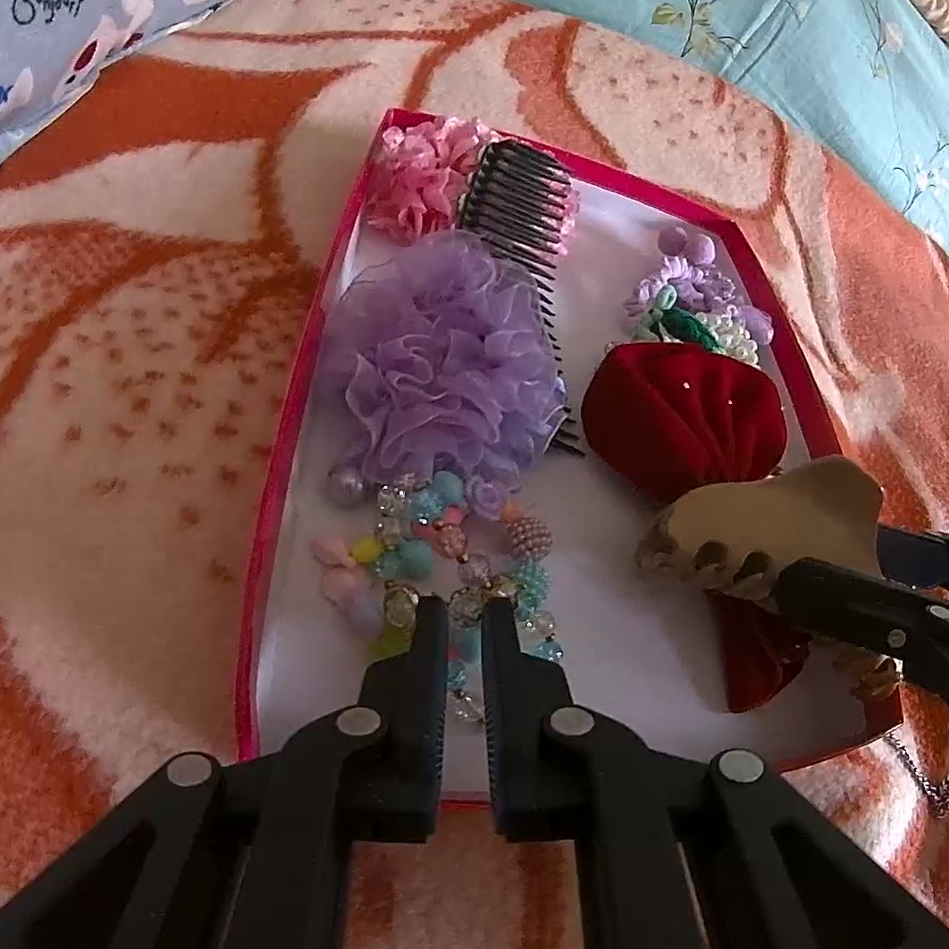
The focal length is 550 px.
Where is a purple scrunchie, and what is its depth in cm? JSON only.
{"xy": [440, 365], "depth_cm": 14.5}
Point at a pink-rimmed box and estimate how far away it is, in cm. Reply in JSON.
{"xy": [644, 655], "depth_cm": 15.4}
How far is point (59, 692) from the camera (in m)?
0.101
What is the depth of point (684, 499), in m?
0.143
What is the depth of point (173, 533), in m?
0.134
